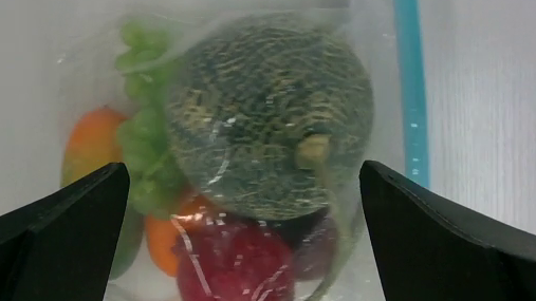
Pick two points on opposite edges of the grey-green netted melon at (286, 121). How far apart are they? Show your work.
Real size ≈ 10.6 cm
Endpoints: (175, 80), (364, 150)
Size in the image = √((364 - 175)² + (150 - 80)²) = 202 px
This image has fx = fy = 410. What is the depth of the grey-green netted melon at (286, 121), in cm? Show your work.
Distance from the camera = focal length × real size / size in the image = 410 × 10.6 / 202 = 21.5 cm
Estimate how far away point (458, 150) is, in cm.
28.7
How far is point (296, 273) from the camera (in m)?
0.241
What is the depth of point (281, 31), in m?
0.210
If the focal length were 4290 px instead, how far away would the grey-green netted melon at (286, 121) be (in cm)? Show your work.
Distance from the camera = focal length × real size / size in the image = 4290 × 10.6 / 202 = 225.1 cm
